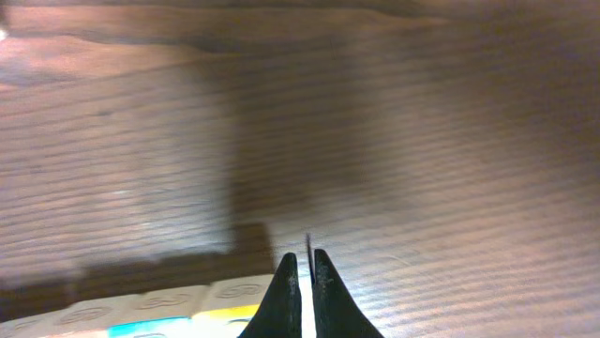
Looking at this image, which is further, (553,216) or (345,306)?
(553,216)

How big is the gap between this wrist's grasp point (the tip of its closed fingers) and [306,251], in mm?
45

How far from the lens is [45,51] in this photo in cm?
13.4

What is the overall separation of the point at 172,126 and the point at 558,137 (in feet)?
0.603

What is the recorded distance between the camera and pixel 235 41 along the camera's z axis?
0.455 ft

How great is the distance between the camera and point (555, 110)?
5.79 inches

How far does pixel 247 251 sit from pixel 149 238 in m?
0.044

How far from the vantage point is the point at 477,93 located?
0.145 m

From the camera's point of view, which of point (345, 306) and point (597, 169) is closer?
point (345, 306)

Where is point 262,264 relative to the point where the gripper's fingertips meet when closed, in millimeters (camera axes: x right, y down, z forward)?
(-16, 9, 44)

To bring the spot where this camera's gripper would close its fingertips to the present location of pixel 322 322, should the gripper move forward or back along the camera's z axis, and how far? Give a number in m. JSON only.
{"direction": "back", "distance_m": 0.035}

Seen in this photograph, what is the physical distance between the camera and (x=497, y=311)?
0.145 meters

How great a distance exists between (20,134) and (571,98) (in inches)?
10.15

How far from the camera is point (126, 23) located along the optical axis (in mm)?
136

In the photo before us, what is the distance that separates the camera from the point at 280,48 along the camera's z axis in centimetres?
14.0

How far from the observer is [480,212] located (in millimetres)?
145

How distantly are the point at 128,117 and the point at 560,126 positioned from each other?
0.670 ft

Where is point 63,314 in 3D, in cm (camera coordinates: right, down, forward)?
(-9.5, 6.0, 12.3)

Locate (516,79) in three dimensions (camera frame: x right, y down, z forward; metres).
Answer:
(0.106, -0.043, 0.146)

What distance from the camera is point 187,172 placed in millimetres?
137

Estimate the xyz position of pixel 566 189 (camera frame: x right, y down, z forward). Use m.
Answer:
(0.132, 0.010, 0.147)

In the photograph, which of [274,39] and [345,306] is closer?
[345,306]

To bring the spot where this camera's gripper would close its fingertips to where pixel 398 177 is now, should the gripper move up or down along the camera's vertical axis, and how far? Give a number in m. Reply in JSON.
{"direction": "up", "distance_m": 0.030}

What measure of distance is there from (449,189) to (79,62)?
179mm
